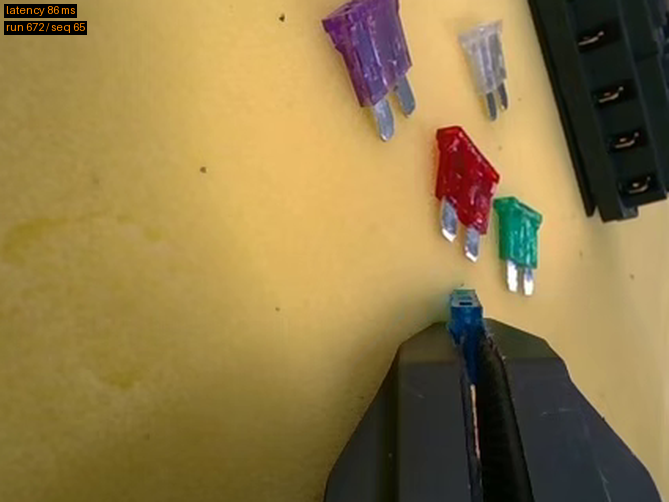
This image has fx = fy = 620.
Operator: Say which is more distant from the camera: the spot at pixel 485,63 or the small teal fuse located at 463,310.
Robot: the spot at pixel 485,63
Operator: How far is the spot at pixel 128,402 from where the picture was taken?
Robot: 6.2 cm
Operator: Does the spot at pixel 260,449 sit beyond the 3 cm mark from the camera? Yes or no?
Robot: yes
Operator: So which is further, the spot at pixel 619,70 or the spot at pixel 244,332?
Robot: the spot at pixel 619,70
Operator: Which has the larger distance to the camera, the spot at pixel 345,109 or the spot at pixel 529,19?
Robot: the spot at pixel 529,19
